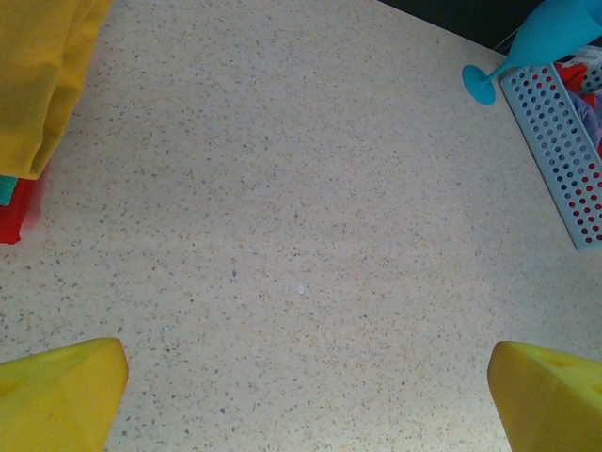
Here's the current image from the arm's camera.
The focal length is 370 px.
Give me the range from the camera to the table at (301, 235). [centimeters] 35.1 centimeters
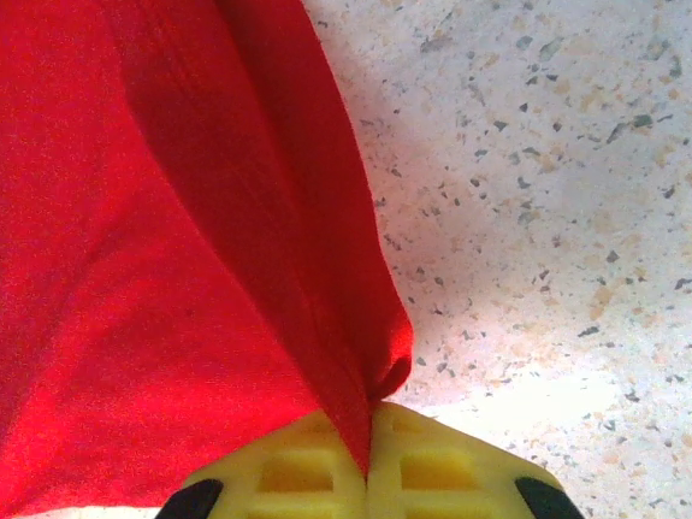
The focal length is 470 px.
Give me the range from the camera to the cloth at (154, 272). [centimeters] 14.9 centimeters
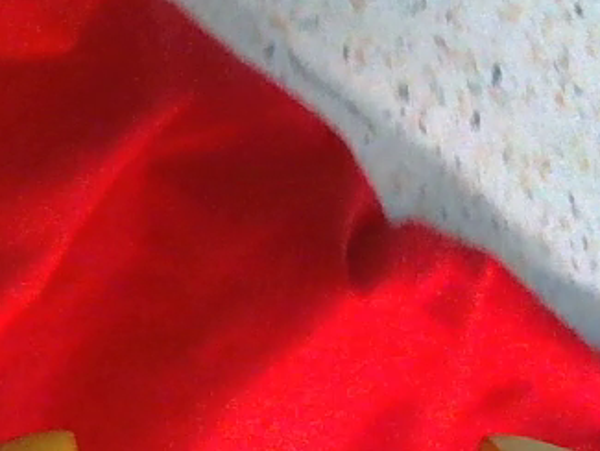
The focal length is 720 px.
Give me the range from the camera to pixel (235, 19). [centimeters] 13.7 centimeters
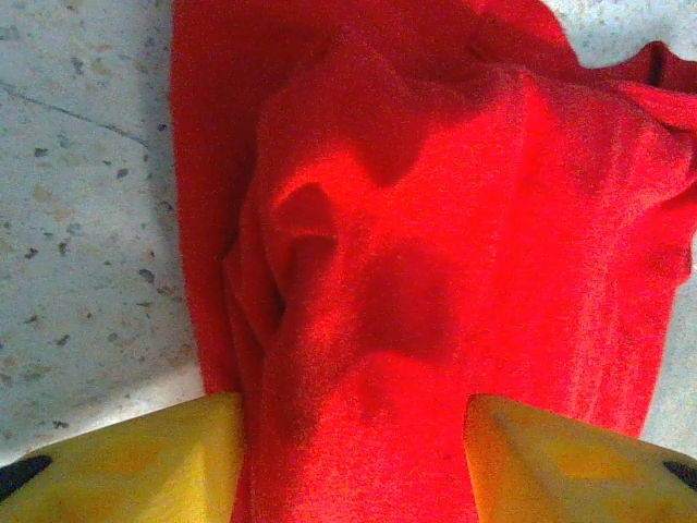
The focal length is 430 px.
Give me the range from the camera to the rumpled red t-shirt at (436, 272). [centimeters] 10.1 centimeters
